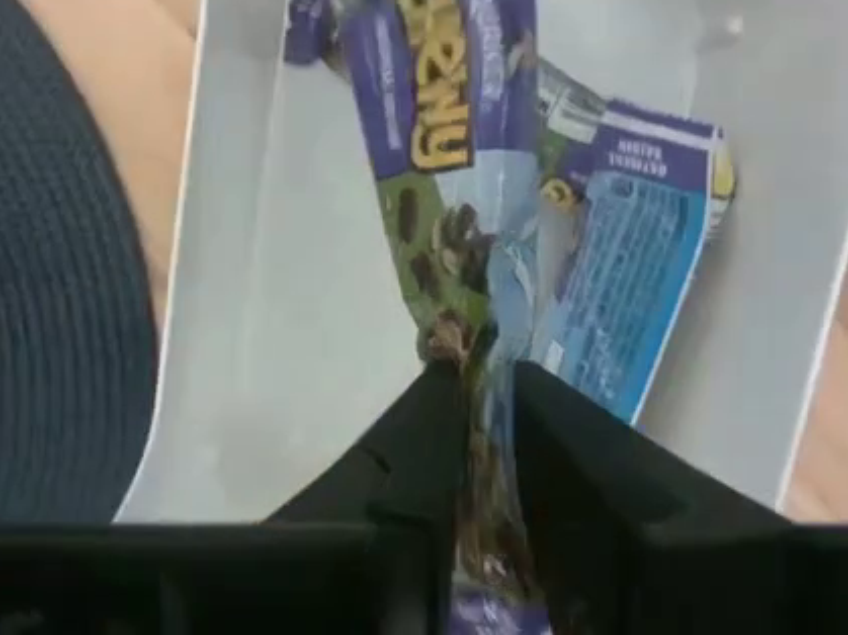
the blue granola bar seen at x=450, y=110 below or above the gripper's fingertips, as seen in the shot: above
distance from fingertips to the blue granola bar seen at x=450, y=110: 2 inches
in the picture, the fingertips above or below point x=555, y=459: above
